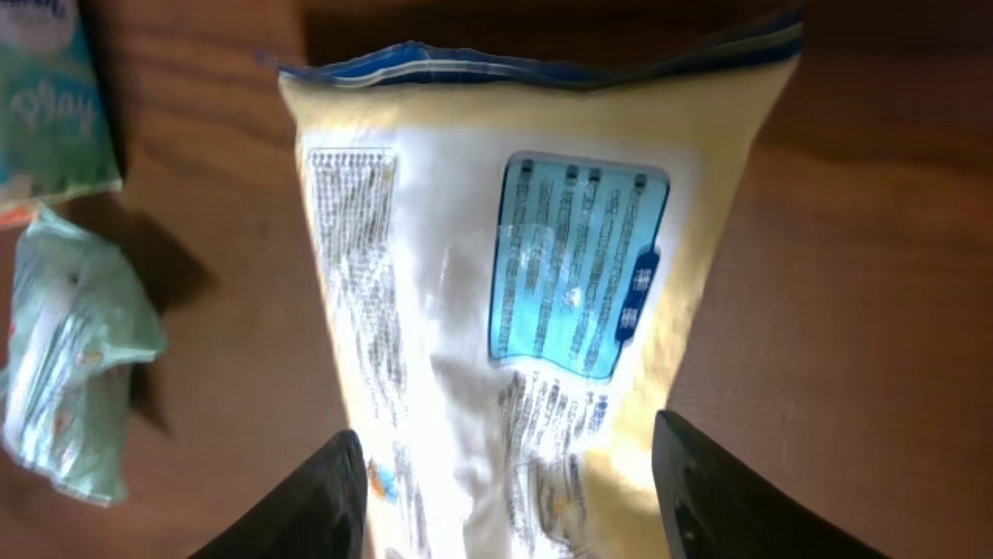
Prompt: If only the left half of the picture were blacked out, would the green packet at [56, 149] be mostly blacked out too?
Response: Yes.

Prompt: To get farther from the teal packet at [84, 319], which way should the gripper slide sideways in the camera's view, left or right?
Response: Right.

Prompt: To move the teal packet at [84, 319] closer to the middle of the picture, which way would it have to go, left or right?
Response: Right.

